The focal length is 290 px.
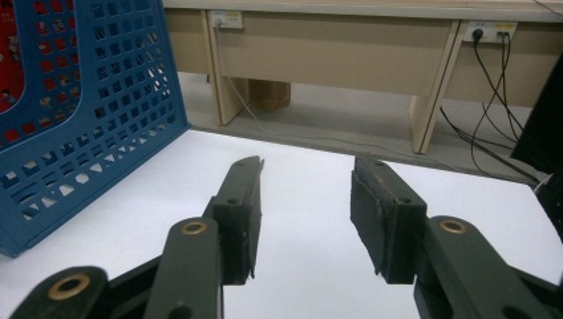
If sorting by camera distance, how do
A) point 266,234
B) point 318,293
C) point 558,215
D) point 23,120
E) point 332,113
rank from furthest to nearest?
point 332,113 → point 558,215 → point 23,120 → point 266,234 → point 318,293

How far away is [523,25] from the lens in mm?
1143

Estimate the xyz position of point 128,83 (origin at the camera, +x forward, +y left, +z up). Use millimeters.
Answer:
(334, 178, 90)

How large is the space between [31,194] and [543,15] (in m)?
1.587

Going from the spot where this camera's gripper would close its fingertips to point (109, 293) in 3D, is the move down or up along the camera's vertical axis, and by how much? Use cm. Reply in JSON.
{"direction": "down", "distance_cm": 2.0}

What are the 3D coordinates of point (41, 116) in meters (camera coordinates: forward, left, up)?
(0.325, 0.272, 0.050)

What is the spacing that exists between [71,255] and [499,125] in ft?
7.301

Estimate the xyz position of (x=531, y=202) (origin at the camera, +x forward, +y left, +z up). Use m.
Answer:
(0.307, -0.269, -0.046)

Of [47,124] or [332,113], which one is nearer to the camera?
[47,124]

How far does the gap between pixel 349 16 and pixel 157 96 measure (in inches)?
46.79

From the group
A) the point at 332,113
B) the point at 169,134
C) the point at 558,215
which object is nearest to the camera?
the point at 169,134

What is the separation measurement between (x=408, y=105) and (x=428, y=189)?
2000 mm

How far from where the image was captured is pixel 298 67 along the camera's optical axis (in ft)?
4.973

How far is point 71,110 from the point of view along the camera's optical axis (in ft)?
1.162

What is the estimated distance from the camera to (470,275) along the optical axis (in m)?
0.051

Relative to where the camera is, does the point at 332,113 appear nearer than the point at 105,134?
No

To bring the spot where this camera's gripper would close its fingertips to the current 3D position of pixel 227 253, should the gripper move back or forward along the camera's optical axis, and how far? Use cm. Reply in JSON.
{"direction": "back", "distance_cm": 3.6}

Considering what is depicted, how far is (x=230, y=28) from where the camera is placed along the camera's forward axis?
59.09 inches

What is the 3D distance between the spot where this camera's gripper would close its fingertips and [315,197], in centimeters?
20.9

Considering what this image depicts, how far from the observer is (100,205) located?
30.8 centimetres

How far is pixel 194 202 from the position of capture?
310 mm

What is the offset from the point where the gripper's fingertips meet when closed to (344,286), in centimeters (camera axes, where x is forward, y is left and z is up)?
(11.7, -4.2, -9.4)

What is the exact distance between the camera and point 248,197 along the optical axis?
0.080 meters

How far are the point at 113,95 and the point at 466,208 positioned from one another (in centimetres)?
39.7

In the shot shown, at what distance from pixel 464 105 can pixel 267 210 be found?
7.334 feet

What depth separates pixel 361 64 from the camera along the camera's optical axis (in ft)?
4.655
